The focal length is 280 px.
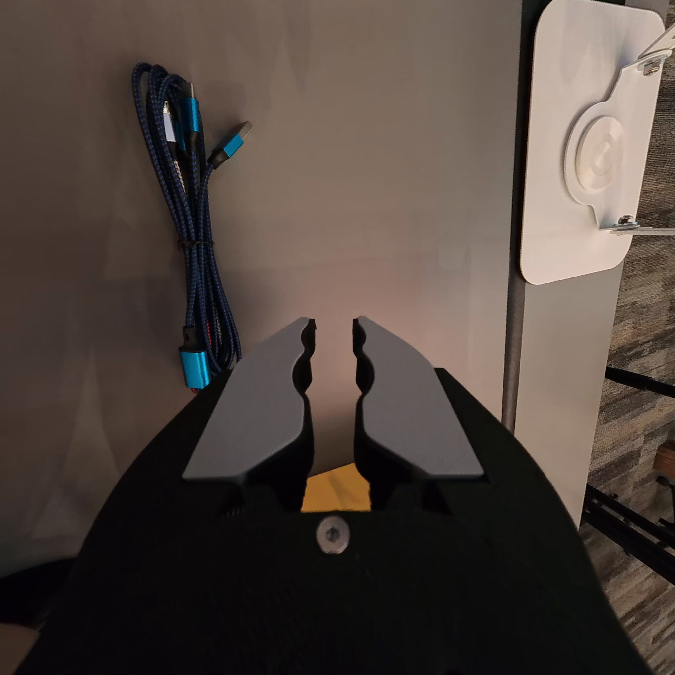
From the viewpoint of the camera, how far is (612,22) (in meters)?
0.243

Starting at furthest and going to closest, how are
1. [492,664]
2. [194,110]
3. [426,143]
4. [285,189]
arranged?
[426,143], [285,189], [194,110], [492,664]

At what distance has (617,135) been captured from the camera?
0.265 meters

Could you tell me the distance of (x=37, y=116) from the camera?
14.7 centimetres

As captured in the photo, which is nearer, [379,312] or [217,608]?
[217,608]

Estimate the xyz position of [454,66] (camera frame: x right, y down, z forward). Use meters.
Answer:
(0.087, -0.202, 0.212)

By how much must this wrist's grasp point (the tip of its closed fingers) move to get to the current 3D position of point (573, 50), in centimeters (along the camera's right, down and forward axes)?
(19.9, -23.4, 9.2)

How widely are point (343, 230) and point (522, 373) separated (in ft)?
0.860

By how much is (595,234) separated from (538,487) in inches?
14.14

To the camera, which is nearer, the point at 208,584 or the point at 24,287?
the point at 208,584

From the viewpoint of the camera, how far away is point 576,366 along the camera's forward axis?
0.351 meters

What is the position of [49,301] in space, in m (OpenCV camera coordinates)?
(-0.170, -0.021, 0.167)

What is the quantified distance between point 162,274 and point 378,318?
0.162 metres

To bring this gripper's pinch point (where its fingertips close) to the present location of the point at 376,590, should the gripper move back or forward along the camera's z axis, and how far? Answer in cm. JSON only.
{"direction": "back", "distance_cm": 10.1}

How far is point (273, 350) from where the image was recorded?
4.16 inches

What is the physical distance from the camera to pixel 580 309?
12.91 inches

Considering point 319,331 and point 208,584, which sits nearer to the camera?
point 208,584

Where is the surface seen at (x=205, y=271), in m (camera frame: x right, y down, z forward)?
(-0.082, -0.041, 0.177)

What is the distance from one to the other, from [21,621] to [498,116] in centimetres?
50.4

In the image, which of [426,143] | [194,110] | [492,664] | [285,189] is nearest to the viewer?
[492,664]

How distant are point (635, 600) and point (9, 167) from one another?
4.596 meters

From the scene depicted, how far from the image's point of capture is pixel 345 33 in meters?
0.183

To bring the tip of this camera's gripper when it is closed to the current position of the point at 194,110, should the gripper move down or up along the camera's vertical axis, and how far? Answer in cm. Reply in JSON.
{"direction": "up", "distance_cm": 11.3}

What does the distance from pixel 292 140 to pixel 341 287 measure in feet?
0.341

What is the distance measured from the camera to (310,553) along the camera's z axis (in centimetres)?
4.8

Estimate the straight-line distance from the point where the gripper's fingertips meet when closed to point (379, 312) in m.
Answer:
0.105

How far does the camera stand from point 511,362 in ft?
1.022
